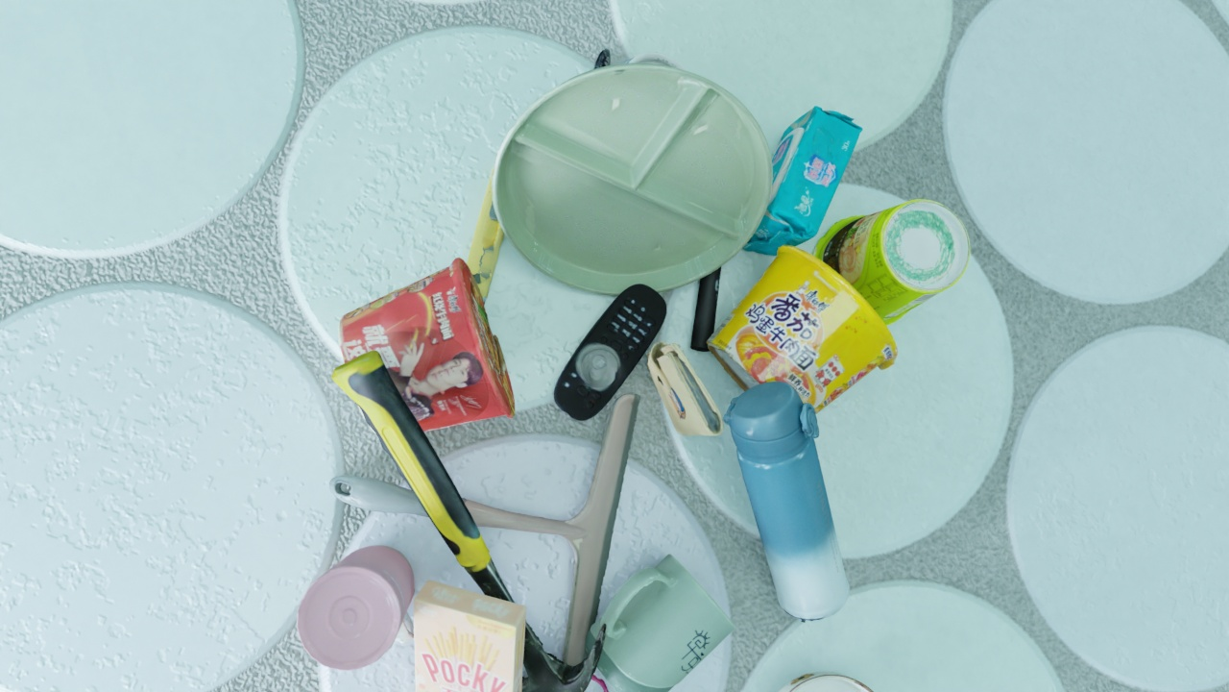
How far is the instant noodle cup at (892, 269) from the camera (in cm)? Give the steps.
Edges: (846, 217), (931, 298)
Actual size ≈ 10.4 cm
Apparent size = √((931 − 846)² + (298 − 217)²) = 117 px
Focal length ≈ 880 px
Depth = focal length × actual size / apparent size = 880 × 10.4 / 117 = 78.2 cm
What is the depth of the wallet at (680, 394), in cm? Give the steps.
Edges: (658, 342), (705, 436)
Actual size ≈ 8.9 cm
Apparent size = √((705 − 658)² + (436 − 342)²) = 105 px
Depth = focal length × actual size / apparent size = 880 × 8.9 / 105 = 74.6 cm
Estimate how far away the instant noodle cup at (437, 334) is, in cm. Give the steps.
Edges: (450, 264), (510, 416)
Actual size ≈ 13.3 cm
Apparent size = √((510 − 450)² + (416 − 264)²) = 163 px
Depth = focal length × actual size / apparent size = 880 × 13.3 / 163 = 71.8 cm
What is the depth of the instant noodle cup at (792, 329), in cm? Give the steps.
Edges: (765, 270), (891, 365)
Actual size ≈ 13.7 cm
Apparent size = √((891 − 765)² + (365 − 270)²) = 158 px
Depth = focal length × actual size / apparent size = 880 × 13.7 / 158 = 76.3 cm
